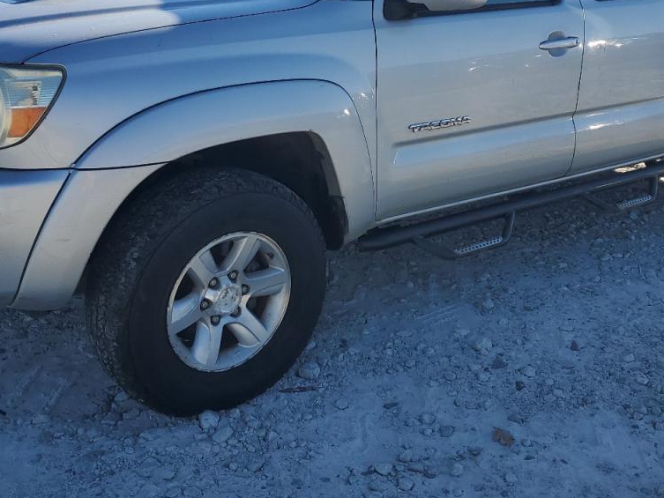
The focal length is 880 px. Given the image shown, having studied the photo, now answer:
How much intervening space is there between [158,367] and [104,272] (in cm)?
36

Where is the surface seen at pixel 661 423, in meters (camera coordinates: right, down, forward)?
(1.18, 0.62, 3.15)

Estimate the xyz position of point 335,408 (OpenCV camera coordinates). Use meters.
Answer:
(0.01, 0.57, 3.20)

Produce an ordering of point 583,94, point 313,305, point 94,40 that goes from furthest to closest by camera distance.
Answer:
point 583,94
point 313,305
point 94,40

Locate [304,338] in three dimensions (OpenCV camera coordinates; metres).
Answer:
(-0.10, 0.32, 3.26)

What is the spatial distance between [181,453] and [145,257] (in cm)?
67

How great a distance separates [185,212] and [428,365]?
124cm

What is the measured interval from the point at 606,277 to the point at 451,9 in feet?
5.76

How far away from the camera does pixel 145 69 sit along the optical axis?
104 inches

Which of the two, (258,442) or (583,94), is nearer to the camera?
(258,442)

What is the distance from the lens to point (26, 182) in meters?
2.57

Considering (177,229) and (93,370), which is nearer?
(177,229)

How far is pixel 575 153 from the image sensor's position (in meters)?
3.93

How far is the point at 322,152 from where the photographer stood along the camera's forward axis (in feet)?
10.2

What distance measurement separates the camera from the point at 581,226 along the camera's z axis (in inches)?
193

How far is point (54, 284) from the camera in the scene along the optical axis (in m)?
2.73

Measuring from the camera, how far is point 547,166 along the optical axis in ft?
12.7

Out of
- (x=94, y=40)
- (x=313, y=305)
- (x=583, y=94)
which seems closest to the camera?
(x=94, y=40)

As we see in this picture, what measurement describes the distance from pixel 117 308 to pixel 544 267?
237cm

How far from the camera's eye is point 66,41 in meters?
2.64

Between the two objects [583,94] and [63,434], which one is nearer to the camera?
[63,434]

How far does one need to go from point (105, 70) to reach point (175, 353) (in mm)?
940

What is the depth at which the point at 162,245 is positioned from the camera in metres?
2.75
